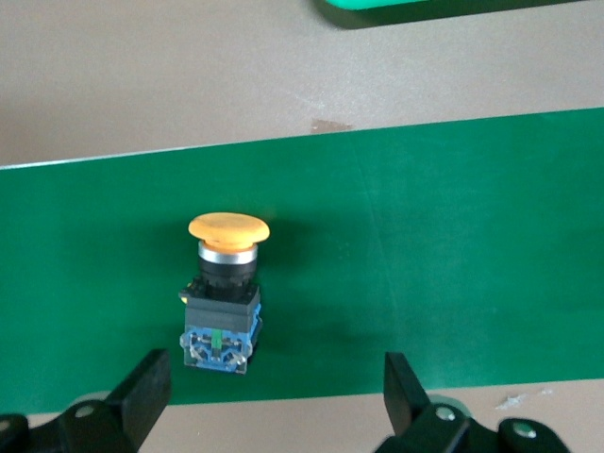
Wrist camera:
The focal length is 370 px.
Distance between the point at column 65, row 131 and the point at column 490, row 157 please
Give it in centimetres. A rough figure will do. Just about 28 centimetres.
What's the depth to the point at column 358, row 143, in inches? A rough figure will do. That's 7 inches.
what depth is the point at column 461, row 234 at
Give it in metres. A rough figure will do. 0.19 metres from the camera.
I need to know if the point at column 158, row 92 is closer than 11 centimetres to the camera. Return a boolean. false
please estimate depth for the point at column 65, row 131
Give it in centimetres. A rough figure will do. 26 centimetres from the camera.
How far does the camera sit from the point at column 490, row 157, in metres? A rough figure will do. The depth is 0.18 metres.
